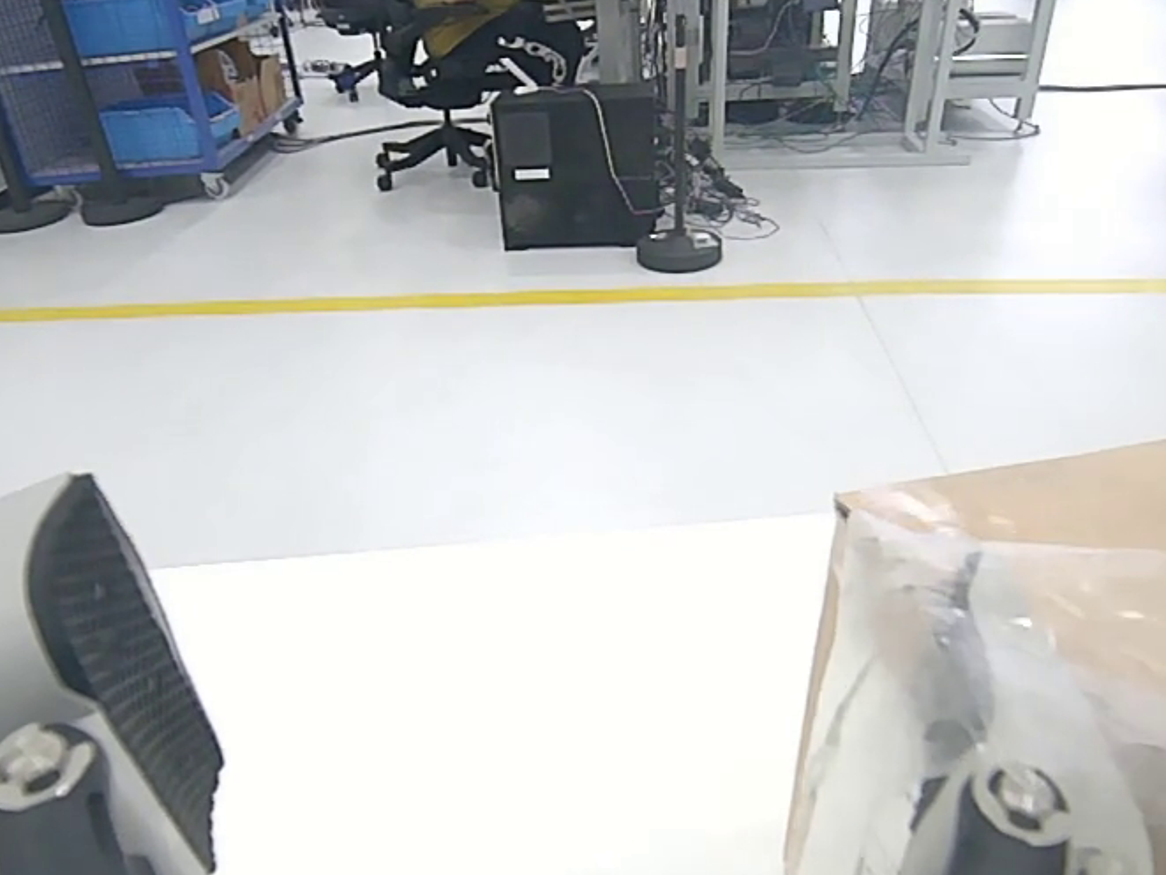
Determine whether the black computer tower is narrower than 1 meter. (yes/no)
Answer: yes
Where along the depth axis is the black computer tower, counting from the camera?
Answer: about 2.55 meters
